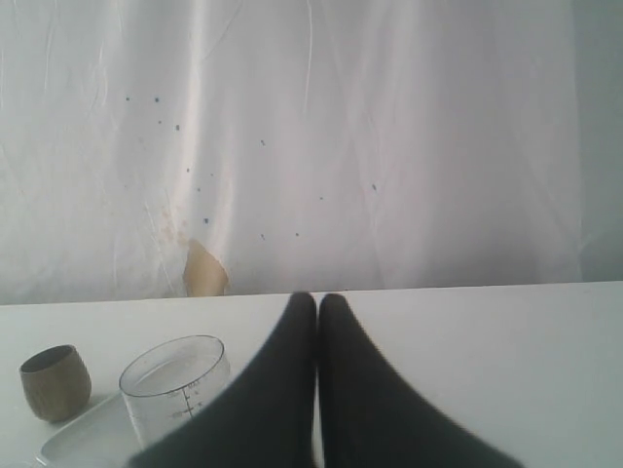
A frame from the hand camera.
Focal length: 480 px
Operator: Give a pixel on the brown wooden cup, and its distance along the optical axis in inches.
Robot: column 54, row 382, 23.5 in
